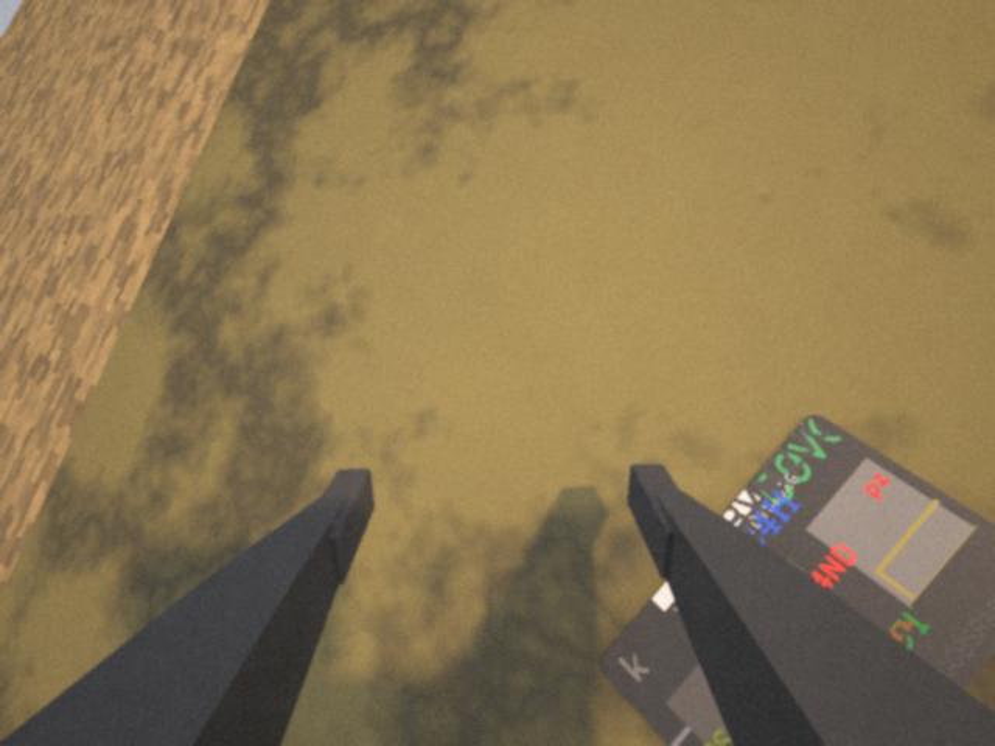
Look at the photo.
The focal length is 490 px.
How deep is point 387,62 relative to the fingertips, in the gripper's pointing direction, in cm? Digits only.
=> 16.0
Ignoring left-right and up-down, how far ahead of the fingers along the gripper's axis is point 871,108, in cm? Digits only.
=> 5.9
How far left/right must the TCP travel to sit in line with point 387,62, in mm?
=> left by 51
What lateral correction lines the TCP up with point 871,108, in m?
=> right by 0.110
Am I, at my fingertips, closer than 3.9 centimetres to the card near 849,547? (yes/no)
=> No.
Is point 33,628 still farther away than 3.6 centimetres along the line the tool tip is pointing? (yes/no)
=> Yes.
